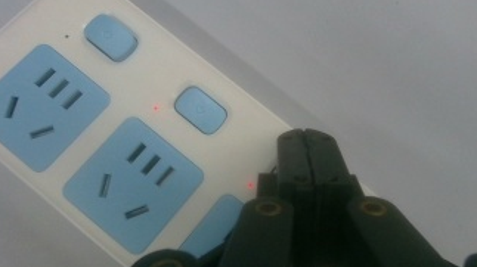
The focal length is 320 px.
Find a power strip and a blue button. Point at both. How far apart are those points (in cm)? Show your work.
Power strip: pixel (108, 115), depth ≈ 11.0 cm
Blue button: pixel (110, 36), depth ≈ 11.5 cm
Offset in the image plane ≈ 2.9 cm
Depth offset = 11.5 - 11.0 = 0.5 cm
Distance = √(offset in the image plane² + depth offset²) = √(2.9² + 0.5²) = 2.9 cm
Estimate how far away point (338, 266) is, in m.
0.081
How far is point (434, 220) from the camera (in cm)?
14.2
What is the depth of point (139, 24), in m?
0.117
